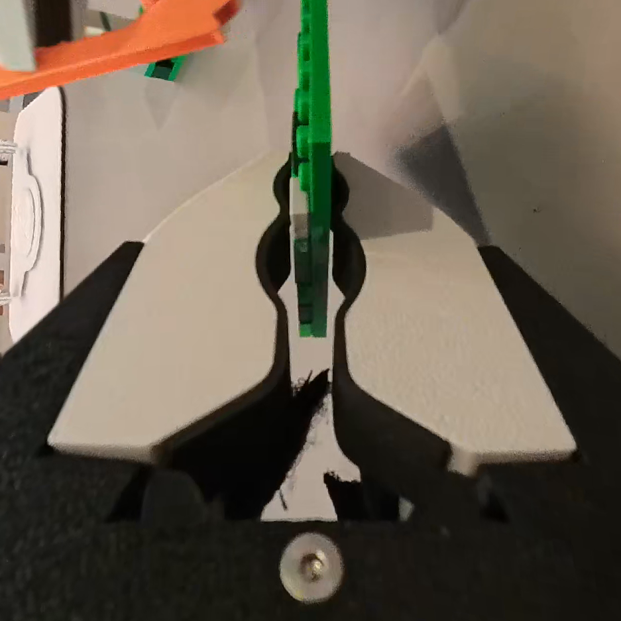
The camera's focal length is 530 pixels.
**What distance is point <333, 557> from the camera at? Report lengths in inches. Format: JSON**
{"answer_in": 2.3}

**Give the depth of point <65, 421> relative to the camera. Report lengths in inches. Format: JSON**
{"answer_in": 2.8}

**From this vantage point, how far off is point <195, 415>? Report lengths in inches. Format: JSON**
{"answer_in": 2.8}

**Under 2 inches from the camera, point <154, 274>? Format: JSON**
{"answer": false}

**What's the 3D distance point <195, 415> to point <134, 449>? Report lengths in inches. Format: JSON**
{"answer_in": 0.3}

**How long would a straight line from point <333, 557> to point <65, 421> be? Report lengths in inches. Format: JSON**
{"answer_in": 1.4}

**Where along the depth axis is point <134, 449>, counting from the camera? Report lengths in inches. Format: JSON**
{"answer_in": 2.7}

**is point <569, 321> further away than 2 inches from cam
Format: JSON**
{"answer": true}

